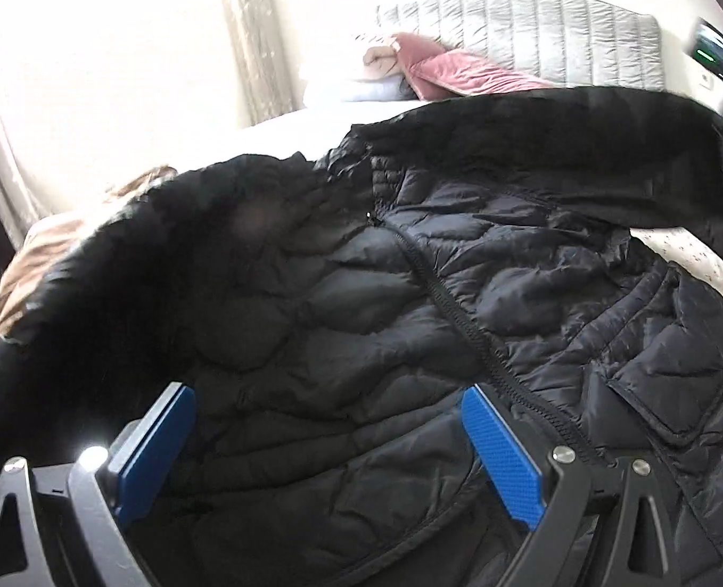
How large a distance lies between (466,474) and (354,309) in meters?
0.125

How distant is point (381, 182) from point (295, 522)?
1.186ft

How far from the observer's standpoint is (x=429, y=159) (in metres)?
0.388

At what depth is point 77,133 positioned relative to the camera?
134.3 centimetres

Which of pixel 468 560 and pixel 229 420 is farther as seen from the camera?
pixel 229 420

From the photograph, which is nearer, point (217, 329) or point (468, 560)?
point (468, 560)

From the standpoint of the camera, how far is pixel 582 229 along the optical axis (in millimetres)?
266

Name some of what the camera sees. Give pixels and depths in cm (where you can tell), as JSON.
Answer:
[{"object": "curtain", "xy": [255, 36], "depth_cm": 186.5}, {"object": "brown pillow", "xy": [42, 259]}, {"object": "black quilted jacket", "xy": [394, 307], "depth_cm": 22.1}, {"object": "grey padded headboard", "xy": [527, 31]}, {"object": "bed", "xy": [287, 126]}]

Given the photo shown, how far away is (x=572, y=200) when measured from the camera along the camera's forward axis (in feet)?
0.990

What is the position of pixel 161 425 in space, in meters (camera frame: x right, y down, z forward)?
(-0.057, 0.038, 0.076)

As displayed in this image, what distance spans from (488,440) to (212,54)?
2.766 metres

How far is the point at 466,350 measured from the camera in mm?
192

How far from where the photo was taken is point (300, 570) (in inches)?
4.06

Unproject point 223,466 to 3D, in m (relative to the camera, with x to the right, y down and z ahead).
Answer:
(-0.072, 0.094, 0.148)

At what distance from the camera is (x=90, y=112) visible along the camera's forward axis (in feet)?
4.497

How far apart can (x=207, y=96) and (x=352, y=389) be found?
2526 millimetres

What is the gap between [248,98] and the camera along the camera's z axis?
2.084 meters

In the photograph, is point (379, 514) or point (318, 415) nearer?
point (379, 514)
